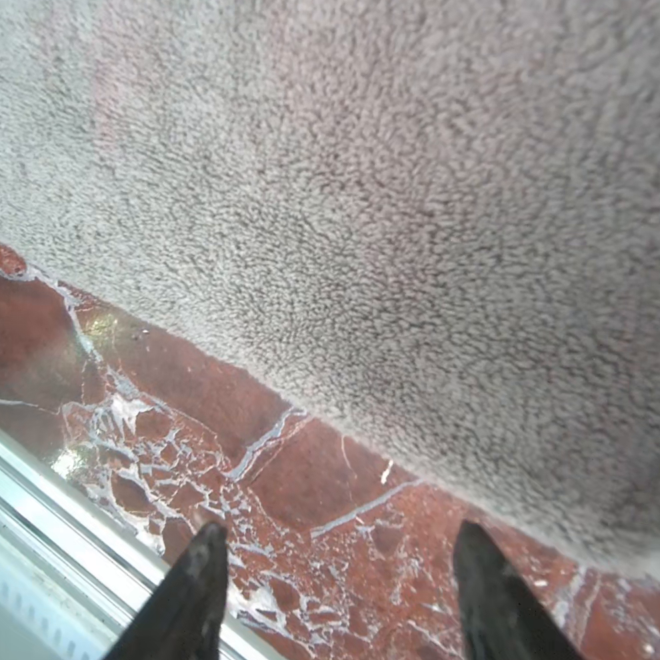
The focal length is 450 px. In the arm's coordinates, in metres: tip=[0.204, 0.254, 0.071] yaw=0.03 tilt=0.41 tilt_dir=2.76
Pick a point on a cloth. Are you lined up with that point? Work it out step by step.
Cloth: pixel (334, 161)
Where the gripper would land: (393, 408)
Gap right in the image ≈ -0.017 m
Gap up in the image ≈ 0.070 m
Image right, in the arm's axes = (cos(yaw), sin(yaw)) = (cos(0.03), sin(0.03)) = (1.000, 0.030)
Image up, in the arm's axes = (-sin(yaw), cos(yaw)) = (-0.030, 1.000)
Move = gap right × image right + gap up × image up = -0.017 × (1.000, 0.030) + 0.070 × (-0.030, 1.000) = (-0.019, 0.069) m
New position = tip + move = (0.204, 0.254) + (-0.019, 0.069) = (0.185, 0.323) m
Distance to move = √((-0.019)² + 0.069²) = 0.072 m
Lined up (within 0.02 m)? 0.072 ≥ 0.02, so no
